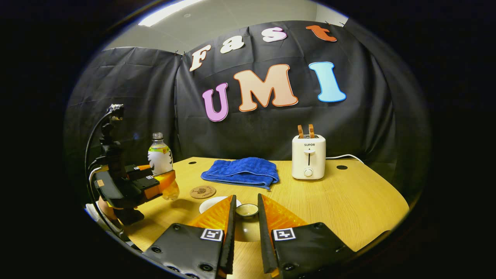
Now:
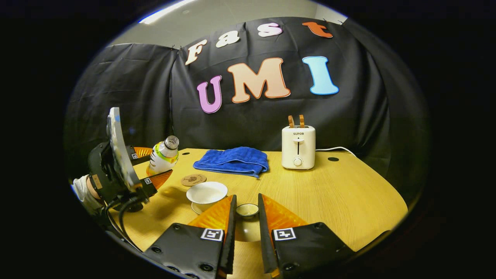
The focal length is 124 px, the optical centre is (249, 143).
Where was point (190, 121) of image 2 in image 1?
[196, 129]
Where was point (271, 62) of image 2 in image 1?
[277, 68]
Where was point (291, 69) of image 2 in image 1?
[298, 76]
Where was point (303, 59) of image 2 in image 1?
[310, 65]
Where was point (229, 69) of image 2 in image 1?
[235, 76]
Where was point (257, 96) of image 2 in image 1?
[264, 104]
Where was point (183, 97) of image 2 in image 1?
[188, 104]
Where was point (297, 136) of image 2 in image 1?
[308, 147]
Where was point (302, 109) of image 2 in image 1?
[310, 117]
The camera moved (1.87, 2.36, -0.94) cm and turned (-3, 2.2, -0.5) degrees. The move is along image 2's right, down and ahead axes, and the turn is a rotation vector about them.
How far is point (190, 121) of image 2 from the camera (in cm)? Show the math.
Same point in image 1: (196, 129)
Lens distortion: too large to triangulate
Estimated depth ≈ 96.4 cm
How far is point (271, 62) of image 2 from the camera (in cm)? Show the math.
Same point in image 1: (277, 68)
Lens distortion: too large to triangulate
Estimated depth ≈ 59.2 cm
